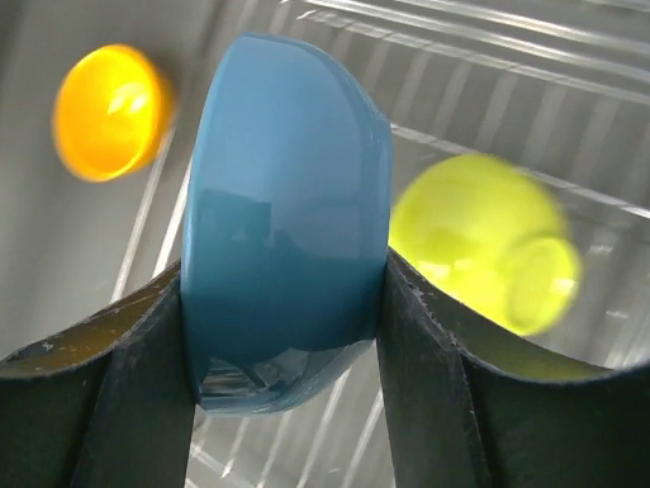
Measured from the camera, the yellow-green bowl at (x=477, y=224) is 25 centimeters away.
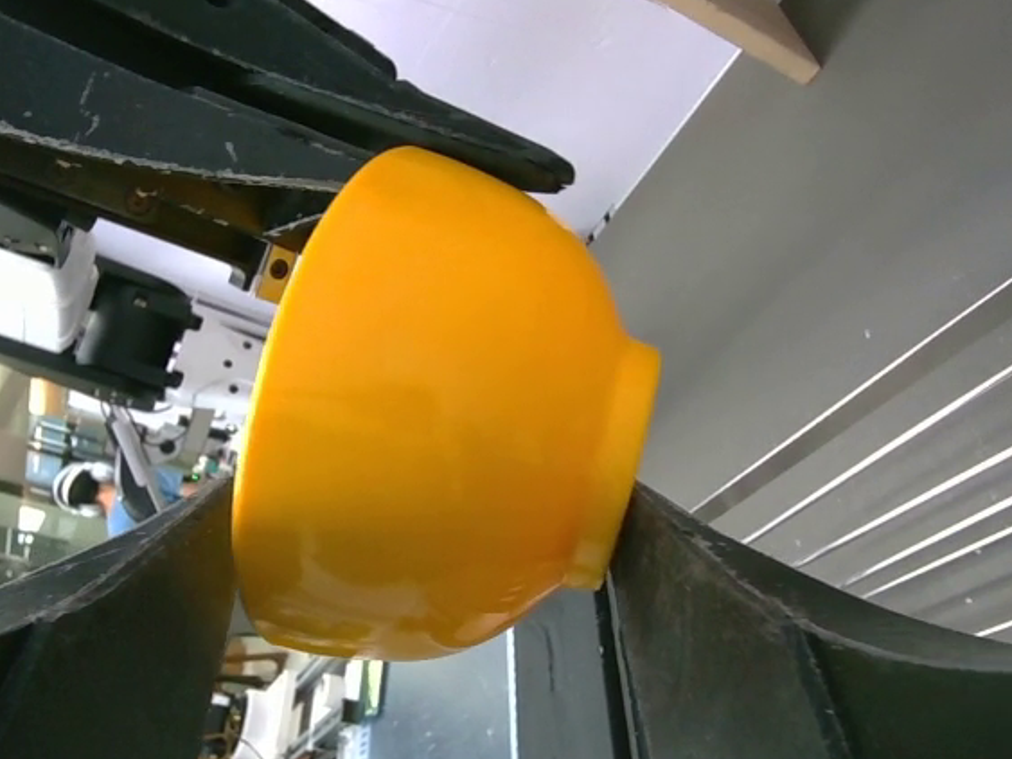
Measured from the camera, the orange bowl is 11 centimeters away.
